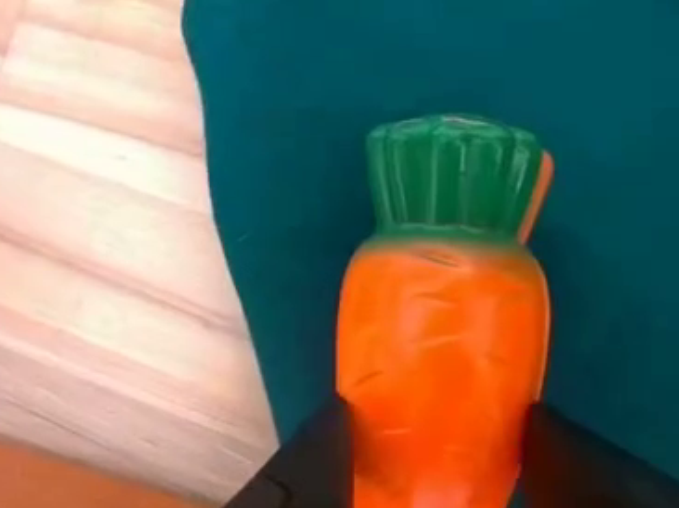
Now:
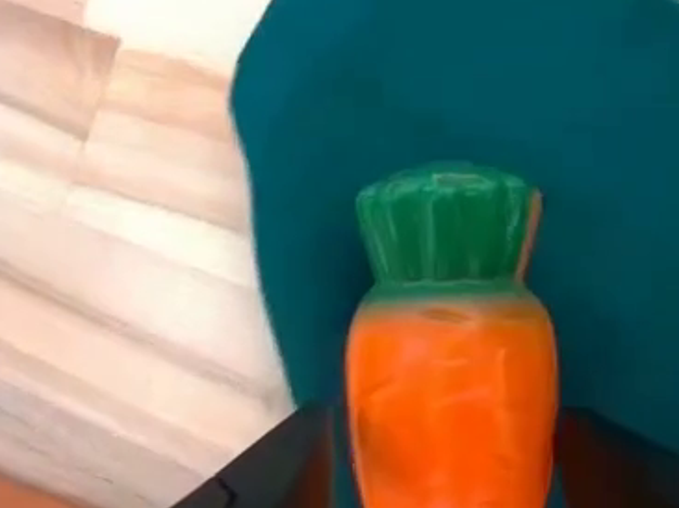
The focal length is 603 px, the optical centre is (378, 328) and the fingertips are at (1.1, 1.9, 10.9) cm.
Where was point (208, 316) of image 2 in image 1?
[153, 241]
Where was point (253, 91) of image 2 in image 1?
[209, 12]
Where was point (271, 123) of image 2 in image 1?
[228, 46]
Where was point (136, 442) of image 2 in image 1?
[72, 372]
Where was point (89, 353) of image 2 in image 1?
[17, 281]
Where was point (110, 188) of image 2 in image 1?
[36, 107]
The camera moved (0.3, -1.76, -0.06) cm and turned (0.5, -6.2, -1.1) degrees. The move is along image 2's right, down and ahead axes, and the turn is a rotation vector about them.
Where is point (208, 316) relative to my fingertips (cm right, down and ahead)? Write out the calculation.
Match in image 1: (153, 241)
Lens distortion: small
With the camera's turn undone = (153, 241) rotated by (-0.5, 6.2, 1.1) degrees = (227, 246)
Disparity in y = 246 − 316 = -70 px
Pixels from centre = 246 − 328 = -82 px
Depth = (focal length × move down − pixels from centre × move ahead) / disparity = (603 × (-1.76) − (-82) × (-0.06)) / (-70) = (-1061.28 − 4.92) / (-70) = -1066.2 / (-70) = 15.2 cm
Right of the camera = (x − centre x) × depth / focal length = (208 − 378) × 15.2 / 603 = -4.3 cm
Down from the camera = (y − centre y) × depth / focal length = (316 − 328) × 15.2 / 603 = -0.3 cm
From the fingertips = (right, down, depth) − fingertips = (-4.3, -0.3, 15.2) − (1.1, 1.9, 10.9) = (-5.4, -2.2, 4.3) cm
If I closed now, would that point be between the fingertips? no
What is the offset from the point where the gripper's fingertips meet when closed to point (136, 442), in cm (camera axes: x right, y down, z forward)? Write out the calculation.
Match in image 1: (72, 372)
Lens distortion: small
With the camera's turn undone = (72, 372) rotated by (-0.5, 6.2, 1.1) degrees = (149, 370)
Disparity in y = 370 − 442 = -72 px
Pixels from centre = 370 − 328 = 42 px
Depth = (focal length × move down − pixels from centre × move ahead) / disparity = (603 × (-1.76) − 42 × (-0.06)) / (-72) = (-1061.28 − (-2.52)) / (-72) = -1058.76 / (-72) = 14.7 cm
Right of the camera = (x − centre x) × depth / focal length = (136 − 378) × 14.7 / 603 = -5.9 cm
Down from the camera = (y − centre y) × depth / focal length = (442 − 328) × 14.7 / 603 = 2.8 cm
From the fingertips = (right, down, depth) − fingertips = (-5.9, 2.8, 14.7) − (1.1, 1.9, 10.9) = (-7.0, 0.9, 3.8) cm
If I closed now, would that point be between the fingertips? no
